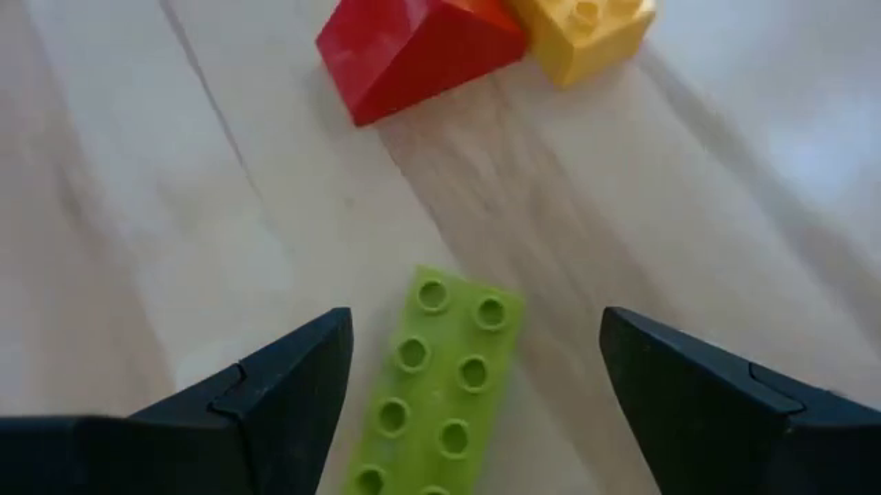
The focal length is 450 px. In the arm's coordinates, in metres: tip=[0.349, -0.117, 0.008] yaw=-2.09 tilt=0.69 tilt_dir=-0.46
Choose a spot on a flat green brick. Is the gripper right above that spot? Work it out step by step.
Flat green brick: pixel (441, 385)
Going straight down, the gripper lands at: (483, 334)
Gap right in the picture ≈ -0.011 m
Gap up in the picture ≈ -0.013 m
Picture right, in the arm's axes = (cos(yaw), sin(yaw)) = (cos(-2.09), sin(-2.09)) = (-0.496, -0.868)
Picture up, in the arm's axes = (-sin(yaw), cos(yaw)) = (0.868, -0.496)
Move = gap right * picture right + gap up * picture up = -0.011 * (-0.496, -0.868) + (-0.013) * (0.868, -0.496) = (-0.006, 0.016) m
Target = tip + move = (0.349, -0.117) + (-0.006, 0.016) = (0.343, -0.101) m
Distance to move = sqrt((-0.006)^2 + 0.016^2) = 0.017 m
Lined up (within 0.02 m)? 0.017 < 0.02, so yes
